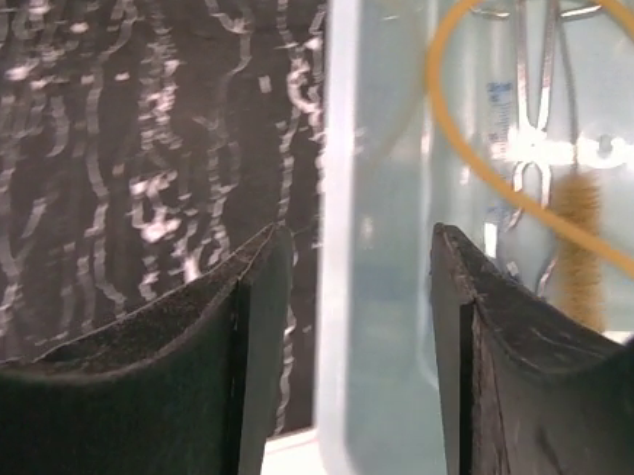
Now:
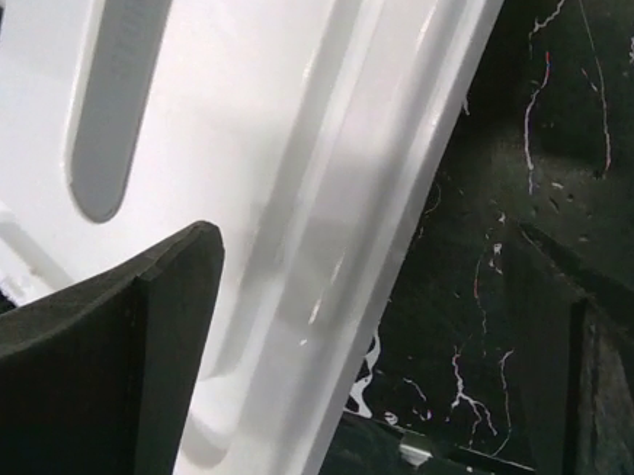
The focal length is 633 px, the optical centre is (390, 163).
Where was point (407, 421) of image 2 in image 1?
out of view
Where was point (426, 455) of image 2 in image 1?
out of view
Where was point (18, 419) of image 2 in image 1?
on the gripper
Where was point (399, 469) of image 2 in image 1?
out of view
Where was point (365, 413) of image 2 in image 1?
out of view
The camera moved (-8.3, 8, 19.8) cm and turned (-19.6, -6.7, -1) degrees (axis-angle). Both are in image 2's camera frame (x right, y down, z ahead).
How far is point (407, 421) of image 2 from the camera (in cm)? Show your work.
Same point in image 1: out of view, so can't triangulate
Depth by eye ~ 29.6 cm
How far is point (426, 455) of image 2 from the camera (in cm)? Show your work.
Same point in image 1: out of view, so can't triangulate
Depth by eye ~ 29.7 cm
